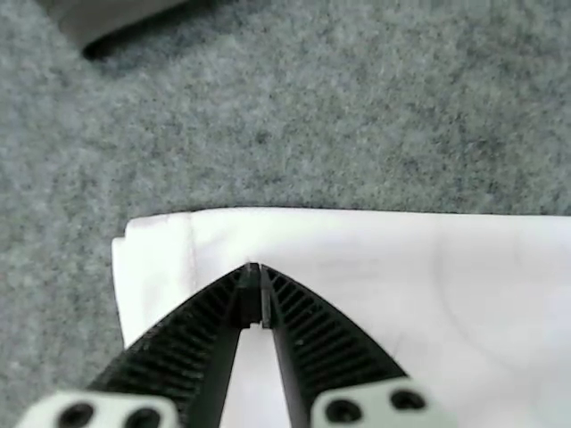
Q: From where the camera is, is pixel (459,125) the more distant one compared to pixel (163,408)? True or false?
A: True.
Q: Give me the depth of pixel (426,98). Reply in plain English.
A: Seen from the camera, pixel (426,98) lies at a depth of 131mm.
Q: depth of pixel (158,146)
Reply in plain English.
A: In camera coordinates, pixel (158,146) has a depth of 130mm.
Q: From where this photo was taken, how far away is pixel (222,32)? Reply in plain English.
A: The distance from the camera to pixel (222,32) is 129mm.
